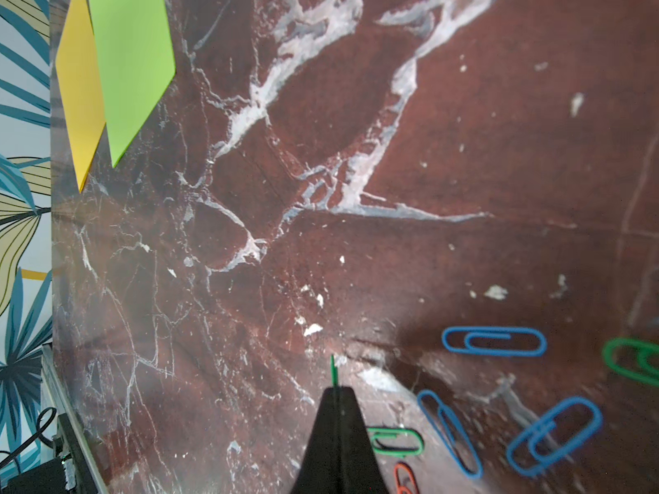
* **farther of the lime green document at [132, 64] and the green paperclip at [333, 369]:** the lime green document
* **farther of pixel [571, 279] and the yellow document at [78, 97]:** the yellow document at [78, 97]
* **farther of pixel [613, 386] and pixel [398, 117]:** pixel [398, 117]
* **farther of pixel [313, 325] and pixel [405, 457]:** pixel [313, 325]
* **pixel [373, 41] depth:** 4.1 inches
